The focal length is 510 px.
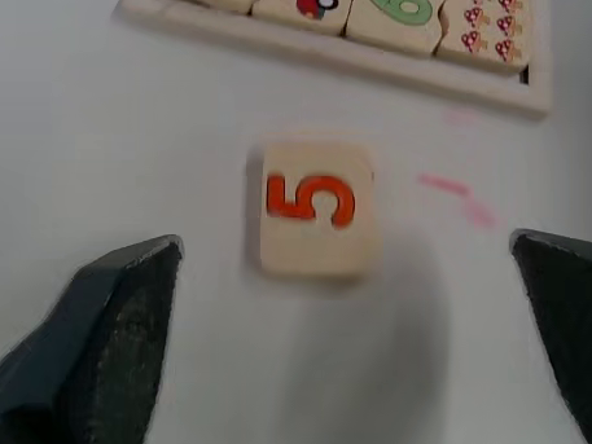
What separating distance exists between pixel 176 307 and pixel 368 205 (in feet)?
0.167

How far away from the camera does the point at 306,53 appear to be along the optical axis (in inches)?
5.64

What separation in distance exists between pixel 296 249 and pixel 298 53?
6.0 cm

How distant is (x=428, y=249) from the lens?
0.406 ft

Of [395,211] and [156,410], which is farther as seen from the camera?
[395,211]

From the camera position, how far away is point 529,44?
0.154 metres

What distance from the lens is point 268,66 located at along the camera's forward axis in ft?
0.464

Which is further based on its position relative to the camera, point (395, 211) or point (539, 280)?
point (395, 211)

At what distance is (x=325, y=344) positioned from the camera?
0.366 feet

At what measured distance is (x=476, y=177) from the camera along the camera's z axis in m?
0.134

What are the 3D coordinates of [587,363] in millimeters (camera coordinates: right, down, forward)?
(45, 22, 78)

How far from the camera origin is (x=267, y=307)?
113 millimetres

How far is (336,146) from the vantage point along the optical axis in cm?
13.1

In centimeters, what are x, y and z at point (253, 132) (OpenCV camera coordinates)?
(-1.1, -2.3, 13.2)

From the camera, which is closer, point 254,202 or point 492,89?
point 254,202

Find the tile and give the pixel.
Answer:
(316, 210)

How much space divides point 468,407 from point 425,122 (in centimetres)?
7.3

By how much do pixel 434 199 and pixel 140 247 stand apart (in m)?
0.073
